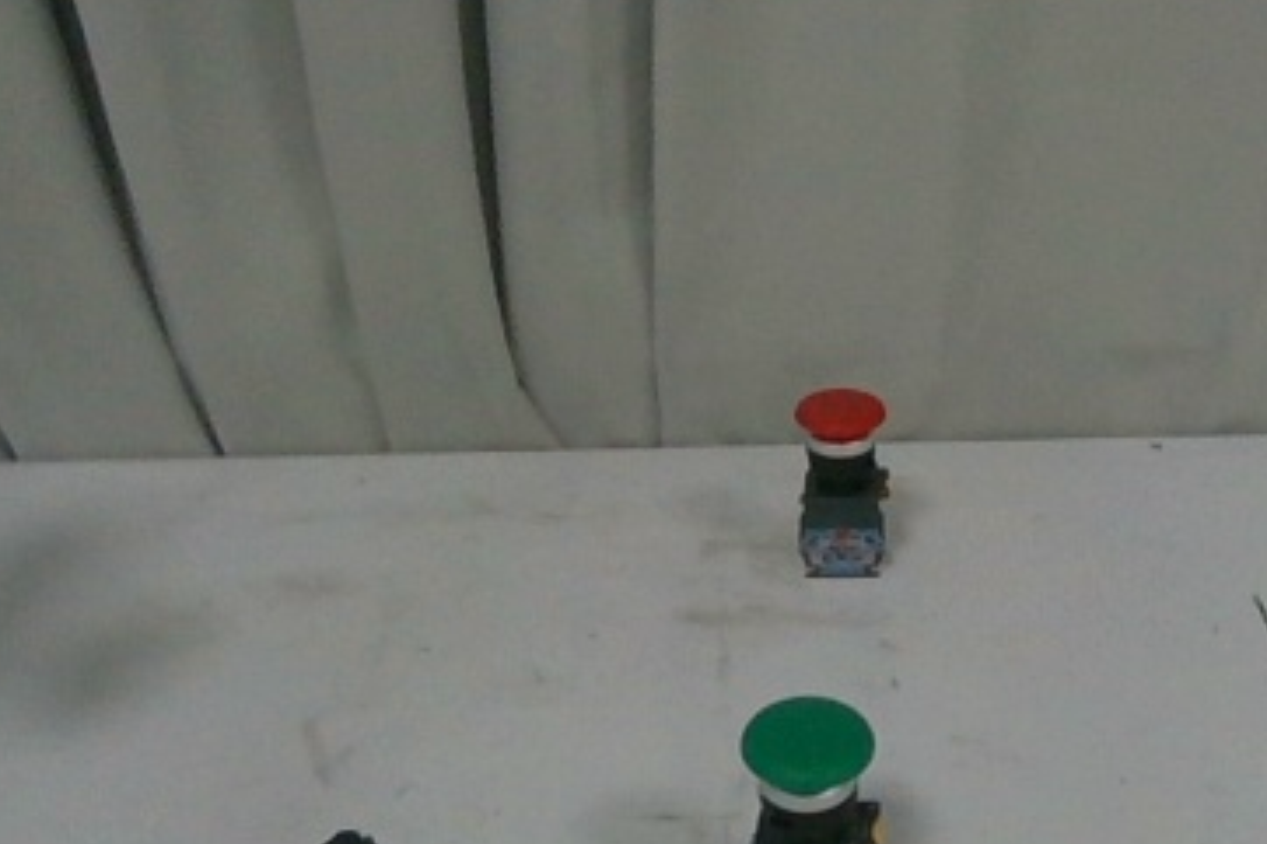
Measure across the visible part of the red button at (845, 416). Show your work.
True size ≈ 3.6 cm
Edge pixels: (796, 416), (883, 416)
Size in pixels = 883 − 796 = 87 px
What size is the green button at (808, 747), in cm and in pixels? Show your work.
True size ≈ 3.7 cm
Edge pixels: (743, 747), (873, 747)
Size in pixels = 873 − 743 = 130 px
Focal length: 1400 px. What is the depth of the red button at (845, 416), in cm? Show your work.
Depth = focal length × true size / size in pixels = 1400 × 3.6 / 87 = 57.9 cm
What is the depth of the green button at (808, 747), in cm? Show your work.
Depth = focal length × true size / size in pixels = 1400 × 3.7 / 130 = 39.8 cm
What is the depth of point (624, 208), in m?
0.619
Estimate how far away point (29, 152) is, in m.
0.604
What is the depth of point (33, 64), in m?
0.585
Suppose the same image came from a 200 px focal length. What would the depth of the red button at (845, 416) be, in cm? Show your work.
Depth = focal length × true size / size in pixels = 200 × 3.6 / 87 = 8.3 cm
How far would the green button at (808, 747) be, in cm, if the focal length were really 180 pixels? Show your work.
Depth = focal length × true size / size in pixels = 180 × 3.7 / 130 = 5.1 cm
